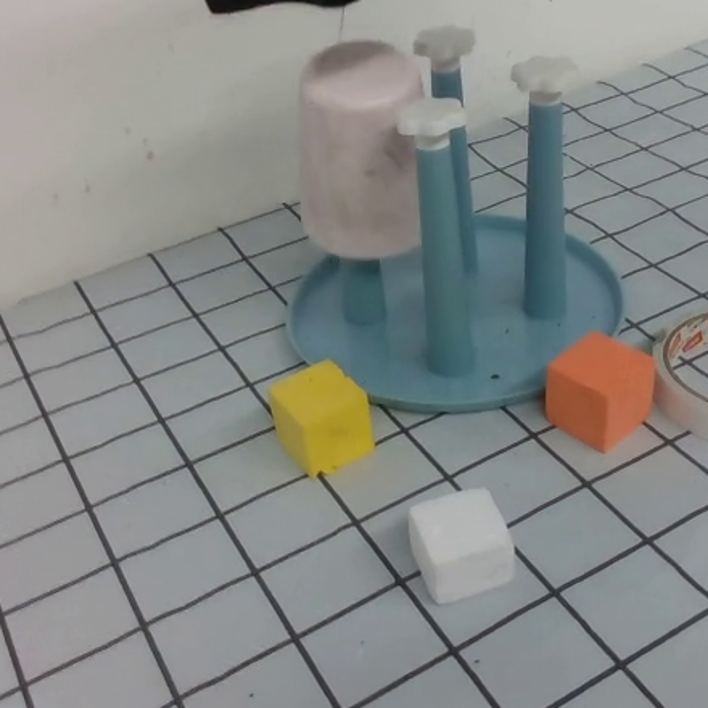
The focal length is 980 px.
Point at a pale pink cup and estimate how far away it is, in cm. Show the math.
Pixel: (361, 145)
Edges: (356, 258), (363, 41)
Apparent size = √((363 - 356)² + (258 - 41)²) = 217 px
Actual size ≈ 10.4 cm
Distance = focal length × actual size / apparent size = 980 × 10.4 / 217 = 47.0 cm
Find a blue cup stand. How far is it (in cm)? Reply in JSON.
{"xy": [583, 298], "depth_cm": 55.7}
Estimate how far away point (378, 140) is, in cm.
45.3
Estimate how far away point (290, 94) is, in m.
0.665
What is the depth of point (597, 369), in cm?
44.8
